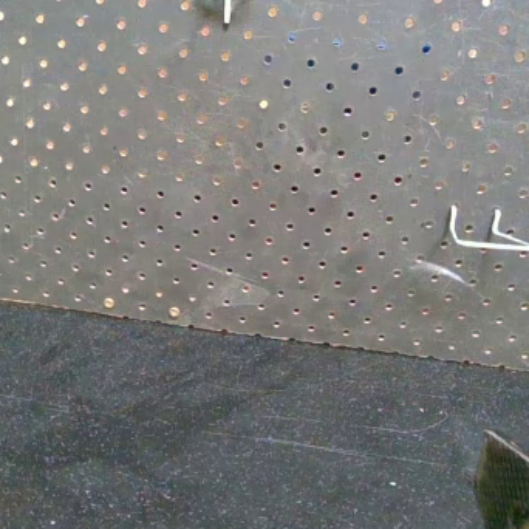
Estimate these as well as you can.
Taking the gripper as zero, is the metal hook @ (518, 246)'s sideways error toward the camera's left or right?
Right.

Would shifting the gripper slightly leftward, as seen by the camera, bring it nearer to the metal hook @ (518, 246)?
No.

